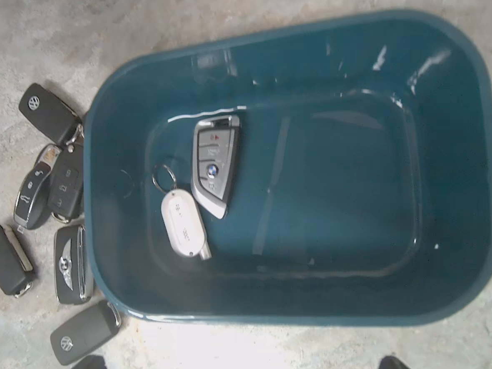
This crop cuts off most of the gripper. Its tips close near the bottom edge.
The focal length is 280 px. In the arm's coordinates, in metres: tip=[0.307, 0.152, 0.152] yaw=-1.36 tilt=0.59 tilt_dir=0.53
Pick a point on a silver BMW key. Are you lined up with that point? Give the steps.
Silver BMW key: at (215, 131)
Going straight down, the gripper lands at: (273, 292)
Error right in the picture ≈ -0.047 m
Error up in the picture ≈ 0.119 m
Picture right, in the arm's axes = (cos(yaw), sin(yaw)) = (cos(-1.36), sin(-1.36)) = (0.209, -0.978)
Picture up, in the arm's axes = (-sin(yaw), cos(yaw)) = (0.978, 0.209)
Move = error right × picture right + error up × picture up = -0.047 × (0.209, -0.978) + 0.119 × (0.978, 0.209) = (0.107, 0.071) m
Target = tip + move = (0.307, 0.152) + (0.107, 0.071) = (0.414, 0.223) m
Length of the move = √(0.107² + 0.071²) = 0.128 m
Lined up (within 0.02 m)? 0.128 ≥ 0.02, so no
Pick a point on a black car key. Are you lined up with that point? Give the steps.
Black car key: at (88, 330)
Going straight down, the gripper lands at: (273, 292)
Error right in the picture ≈ -0.167 m
Error up in the picture ≈ -0.042 m
Picture right, in the arm's axes = (cos(yaw), sin(yaw)) = (cos(-1.36), sin(-1.36)) = (0.209, -0.978)
Picture up, in the arm's axes = (-sin(yaw), cos(yaw)) = (0.978, 0.209)
Move = error right × picture right + error up × picture up = -0.167 × (0.209, -0.978) + (-0.042) × (0.978, 0.209) = (-0.076, 0.155) m
Target = tip + move = (0.307, 0.152) + (-0.076, 0.155) = (0.231, 0.307) m
Length of the move = √((-0.076)² + 0.155²) = 0.173 m
Lined up (within 0.02 m)? 0.173 ≥ 0.02, so no
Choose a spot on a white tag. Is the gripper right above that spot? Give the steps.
White tag: at (179, 207)
Going straight down, the gripper lands at: (273, 292)
Error right in the picture ≈ -0.079 m
Error up in the picture ≈ 0.060 m
Picture right, in the arm's axes = (cos(yaw), sin(yaw)) = (cos(-1.36), sin(-1.36)) = (0.209, -0.978)
Picture up, in the arm's axes = (-sin(yaw), cos(yaw)) = (0.978, 0.209)
Move = error right × picture right + error up × picture up = -0.079 × (0.209, -0.978) + 0.060 × (0.978, 0.209) = (0.042, 0.090) m
Target = tip + move = (0.307, 0.152) + (0.042, 0.090) = (0.349, 0.242) m
Length of the move = √(0.042² + 0.090²) = 0.099 m
Lined up (within 0.02 m)? 0.099 ≥ 0.02, so no
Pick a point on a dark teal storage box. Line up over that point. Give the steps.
Dark teal storage box: at (359, 231)
Going straight down, the gripper lands at: (273, 292)
Error right in the picture ≈ 0.065 m
Error up in the picture ≈ 0.042 m
Picture right, in the arm's axes = (cos(yaw), sin(yaw)) = (cos(-1.36), sin(-1.36)) = (0.209, -0.978)
Picture up, in the arm's axes = (-sin(yaw), cos(yaw)) = (0.978, 0.209)
Move = error right × picture right + error up × picture up = 0.065 × (0.209, -0.978) + 0.042 × (0.978, 0.209) = (0.055, -0.055) m
Target = tip + move = (0.307, 0.152) + (0.055, -0.055) = (0.362, 0.097) m
Length of the move = √(0.055² + (-0.055)²) = 0.078 m
Lined up before the move (within 0.02 m)? 0.078 ≥ 0.02, so no
